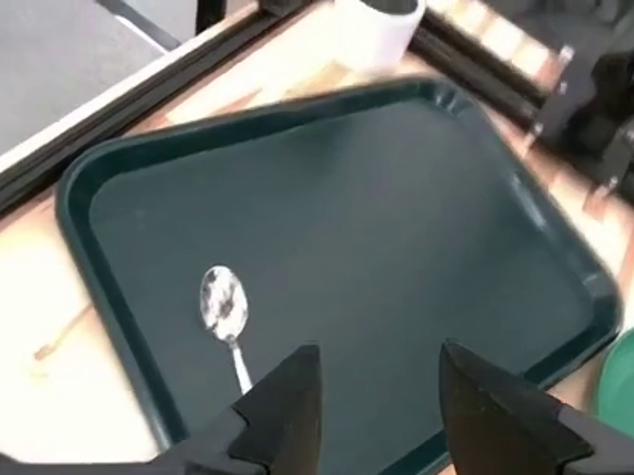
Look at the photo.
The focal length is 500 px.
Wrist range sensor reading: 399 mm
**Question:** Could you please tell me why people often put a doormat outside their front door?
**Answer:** People use a doormat so that visitors can wipe dirt off their shoes before coming in.

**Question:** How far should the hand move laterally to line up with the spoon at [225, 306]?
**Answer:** 9.2cm left

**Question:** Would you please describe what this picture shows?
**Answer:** A gripper is held over a dark green tray with a spoon on it, with a white round object behind the tray and part of a green object at the right edge.

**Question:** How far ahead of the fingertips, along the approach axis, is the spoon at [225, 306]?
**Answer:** 24.5cm

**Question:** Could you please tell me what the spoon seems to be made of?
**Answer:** The spoon seems to be made of shiny metal.

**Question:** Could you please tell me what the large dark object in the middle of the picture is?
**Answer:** It is a dark green tray with raised edges.

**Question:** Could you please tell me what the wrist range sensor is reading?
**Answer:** The wrist range sensor is reading 399 mm.

